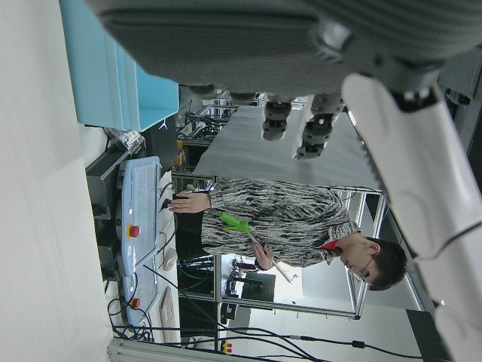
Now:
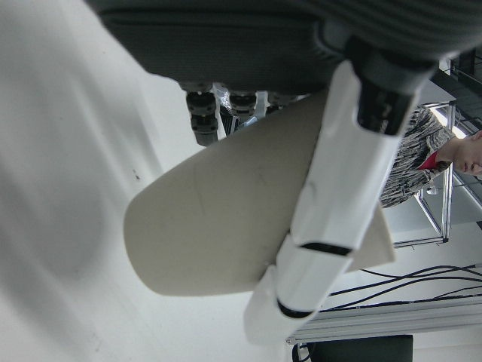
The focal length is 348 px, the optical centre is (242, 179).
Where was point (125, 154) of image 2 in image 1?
out of view
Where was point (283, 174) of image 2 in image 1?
out of view
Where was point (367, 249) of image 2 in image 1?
out of view
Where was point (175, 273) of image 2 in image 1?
out of view
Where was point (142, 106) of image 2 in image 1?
out of view
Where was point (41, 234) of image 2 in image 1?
out of view
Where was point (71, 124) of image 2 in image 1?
out of view
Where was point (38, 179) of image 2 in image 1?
out of view
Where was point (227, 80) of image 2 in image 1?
on the gripper
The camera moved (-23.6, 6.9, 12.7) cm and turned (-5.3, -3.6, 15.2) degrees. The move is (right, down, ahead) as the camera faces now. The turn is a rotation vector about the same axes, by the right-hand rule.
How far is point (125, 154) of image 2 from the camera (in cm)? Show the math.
In image 1: out of view, so can't triangulate
Depth by eye ≈ 26.8 cm
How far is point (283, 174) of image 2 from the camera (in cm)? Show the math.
In image 1: out of view, so can't triangulate
Depth by eye ≈ 12.2 cm
